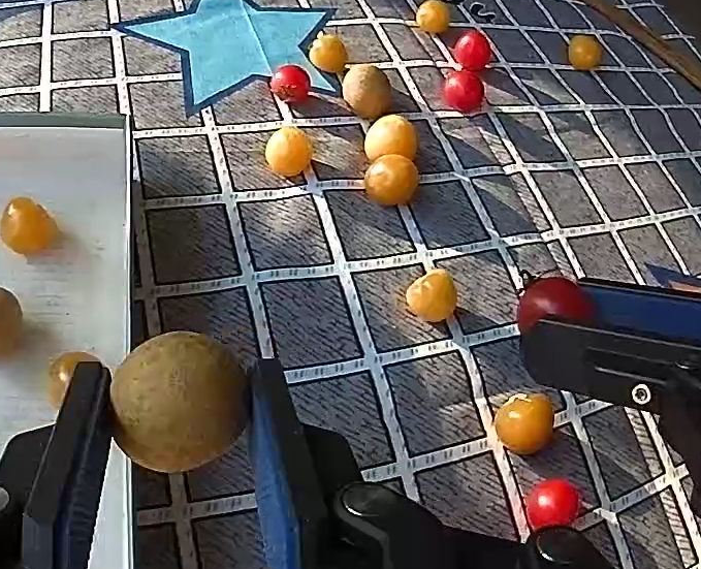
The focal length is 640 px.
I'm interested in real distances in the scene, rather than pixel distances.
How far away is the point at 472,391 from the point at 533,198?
116 mm

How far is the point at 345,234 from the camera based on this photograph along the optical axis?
27.2cm

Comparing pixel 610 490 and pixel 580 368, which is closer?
pixel 580 368

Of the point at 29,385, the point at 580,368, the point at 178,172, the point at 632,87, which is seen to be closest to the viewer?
the point at 580,368

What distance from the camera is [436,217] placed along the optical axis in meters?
0.293

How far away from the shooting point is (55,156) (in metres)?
0.237

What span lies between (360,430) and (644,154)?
0.265 metres

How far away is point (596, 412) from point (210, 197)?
0.189 m

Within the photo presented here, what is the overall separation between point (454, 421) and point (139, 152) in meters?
0.177

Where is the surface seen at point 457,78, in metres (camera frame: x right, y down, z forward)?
(0.062, -0.108, 0.330)

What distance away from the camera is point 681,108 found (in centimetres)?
41.3

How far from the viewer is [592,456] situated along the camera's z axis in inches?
9.50

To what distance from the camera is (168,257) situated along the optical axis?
244 millimetres

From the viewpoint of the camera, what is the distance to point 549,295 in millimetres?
169

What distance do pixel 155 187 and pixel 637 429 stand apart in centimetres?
23.5

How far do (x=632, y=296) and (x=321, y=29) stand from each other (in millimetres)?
261

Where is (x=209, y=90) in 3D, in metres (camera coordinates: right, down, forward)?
(-0.069, -0.098, 0.305)

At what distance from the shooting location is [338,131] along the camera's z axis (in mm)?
309

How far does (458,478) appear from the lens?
224 mm

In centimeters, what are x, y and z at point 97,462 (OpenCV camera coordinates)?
(-3.9, 3.0, 9.5)

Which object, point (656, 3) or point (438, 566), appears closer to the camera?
point (438, 566)

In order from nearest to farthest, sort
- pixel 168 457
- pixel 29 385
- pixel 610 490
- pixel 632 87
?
pixel 168 457 → pixel 29 385 → pixel 610 490 → pixel 632 87

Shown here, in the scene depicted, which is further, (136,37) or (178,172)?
(136,37)
